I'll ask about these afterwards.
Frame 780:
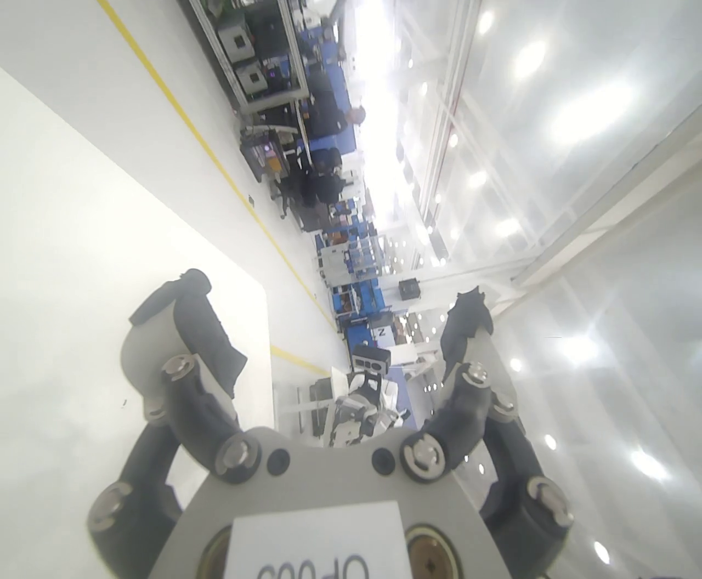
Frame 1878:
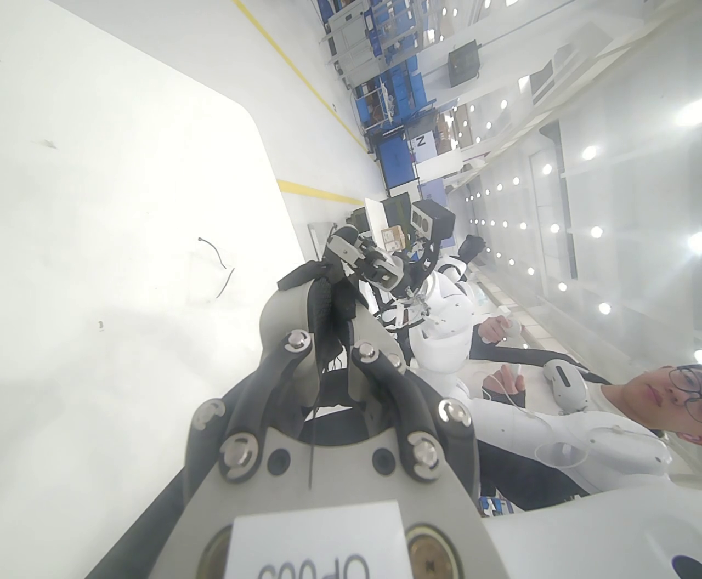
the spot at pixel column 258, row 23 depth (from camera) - 2.18 meters
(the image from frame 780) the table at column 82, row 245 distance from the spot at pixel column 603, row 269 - 4.85 meters
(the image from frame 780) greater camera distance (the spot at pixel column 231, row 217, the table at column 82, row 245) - The spot at pixel column 231, row 217
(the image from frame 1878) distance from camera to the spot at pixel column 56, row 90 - 0.28 meters
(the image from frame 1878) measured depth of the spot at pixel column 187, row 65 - 1.37 meters
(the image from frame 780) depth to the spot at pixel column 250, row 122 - 2.92 meters
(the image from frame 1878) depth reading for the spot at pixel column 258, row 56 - 2.09 meters
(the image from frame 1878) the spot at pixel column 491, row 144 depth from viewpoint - 5.74 meters
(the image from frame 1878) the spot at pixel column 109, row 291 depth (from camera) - 0.29 meters
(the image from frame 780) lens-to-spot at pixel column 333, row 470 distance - 0.06 meters
